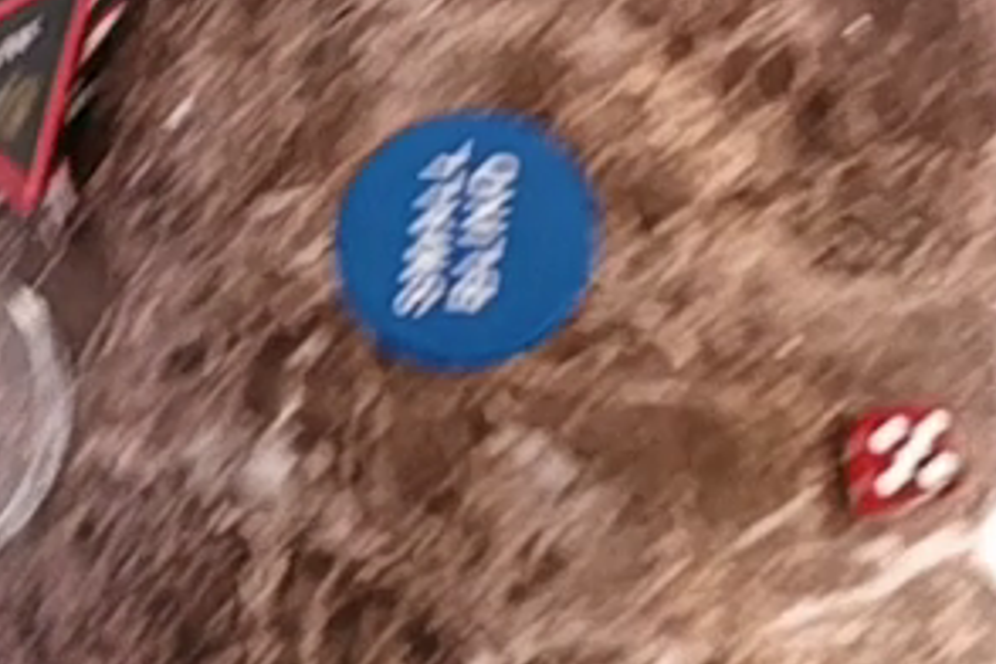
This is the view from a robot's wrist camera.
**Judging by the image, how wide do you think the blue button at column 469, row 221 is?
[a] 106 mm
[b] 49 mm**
b

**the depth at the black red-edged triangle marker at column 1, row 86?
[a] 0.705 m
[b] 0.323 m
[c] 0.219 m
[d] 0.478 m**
c

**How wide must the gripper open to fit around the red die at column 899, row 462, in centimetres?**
1.8 cm.

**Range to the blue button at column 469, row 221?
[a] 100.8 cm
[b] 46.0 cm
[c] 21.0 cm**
c

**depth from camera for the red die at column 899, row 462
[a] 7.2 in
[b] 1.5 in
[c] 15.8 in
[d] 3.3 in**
a

